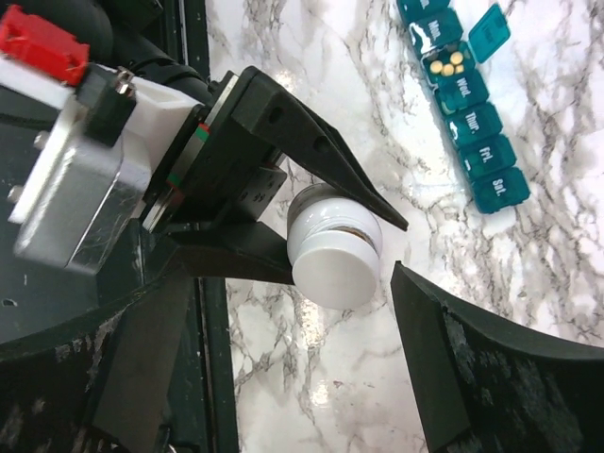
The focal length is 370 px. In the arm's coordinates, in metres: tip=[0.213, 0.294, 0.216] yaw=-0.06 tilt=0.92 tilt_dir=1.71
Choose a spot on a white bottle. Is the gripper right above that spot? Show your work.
White bottle: pixel (334, 236)
Where the gripper would land: (302, 272)
Error right in the image: about 0.015 m
Error up in the image: about 0.016 m
Image right, in the arm's axes = (cos(yaw), sin(yaw)) = (cos(-0.06), sin(-0.06)) = (0.998, -0.060)
Image up, in the arm's axes = (-sin(yaw), cos(yaw)) = (0.060, 0.998)
Move = error right * image right + error up * image up = 0.015 * (0.998, -0.060) + 0.016 * (0.060, 0.998) = (0.016, 0.015) m
Target = tip + move = (0.213, 0.294) + (0.016, 0.015) = (0.229, 0.309) m
Length of the move = sqrt(0.016^2 + 0.015^2) = 0.022 m
Lined up (within 0.02 m)? 0.022 >= 0.02, so no
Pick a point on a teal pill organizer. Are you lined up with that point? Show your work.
Teal pill organizer: pixel (504, 189)
Where the gripper would land: (302, 272)
Error right in the image: about 0.126 m
Error up in the image: about 0.053 m
Image right, in the arm's axes = (cos(yaw), sin(yaw)) = (cos(-0.06), sin(-0.06)) = (0.998, -0.060)
Image up, in the arm's axes = (-sin(yaw), cos(yaw)) = (0.060, 0.998)
Move = error right * image right + error up * image up = 0.126 * (0.998, -0.060) + 0.053 * (0.060, 0.998) = (0.129, 0.045) m
Target = tip + move = (0.213, 0.294) + (0.129, 0.045) = (0.342, 0.339) m
Length of the move = sqrt(0.129^2 + 0.045^2) = 0.137 m
Lined up (within 0.02 m)? 0.137 >= 0.02, so no
